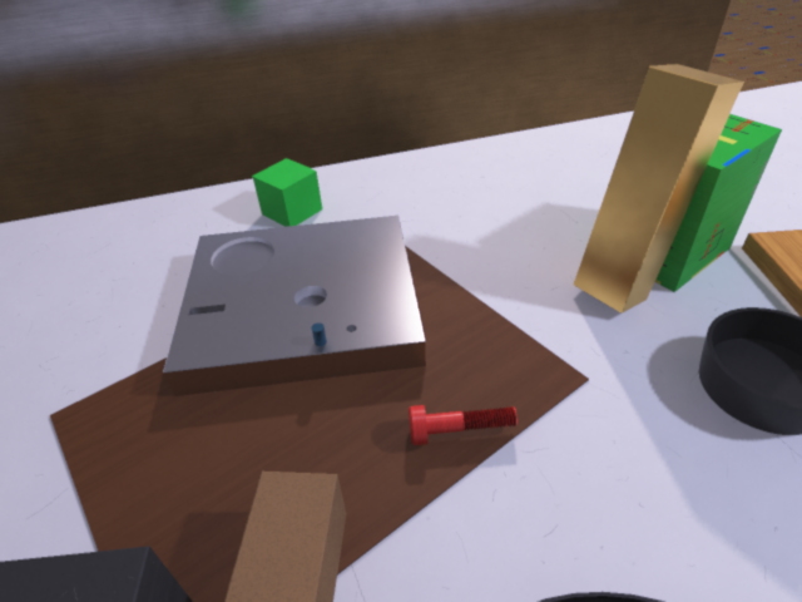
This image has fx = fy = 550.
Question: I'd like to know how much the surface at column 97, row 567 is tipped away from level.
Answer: 0 deg

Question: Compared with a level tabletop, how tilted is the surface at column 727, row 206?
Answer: 90 deg

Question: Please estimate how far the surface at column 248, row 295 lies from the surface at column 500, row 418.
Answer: 20.1 centimeters

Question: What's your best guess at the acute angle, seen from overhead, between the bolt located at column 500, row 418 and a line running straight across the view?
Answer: 5 deg

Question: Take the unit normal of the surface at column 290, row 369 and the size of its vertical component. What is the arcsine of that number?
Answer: 0 deg

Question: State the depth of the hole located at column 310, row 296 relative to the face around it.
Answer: 0.9 centimeters

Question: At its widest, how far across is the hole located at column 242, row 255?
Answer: 5.0 centimeters

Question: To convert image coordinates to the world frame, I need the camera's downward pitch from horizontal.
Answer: 42 deg

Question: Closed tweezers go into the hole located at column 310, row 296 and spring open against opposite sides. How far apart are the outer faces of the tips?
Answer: 2.4 centimeters

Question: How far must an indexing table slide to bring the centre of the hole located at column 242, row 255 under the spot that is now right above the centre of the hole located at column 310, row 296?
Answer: 8.0 centimeters

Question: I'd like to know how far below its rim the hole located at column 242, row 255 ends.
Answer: 0.4 centimeters

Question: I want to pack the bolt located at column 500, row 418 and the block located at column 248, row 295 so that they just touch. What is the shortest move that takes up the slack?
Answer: 4.3 centimeters

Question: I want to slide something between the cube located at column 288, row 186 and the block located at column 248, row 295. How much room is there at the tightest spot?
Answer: 3.4 centimeters

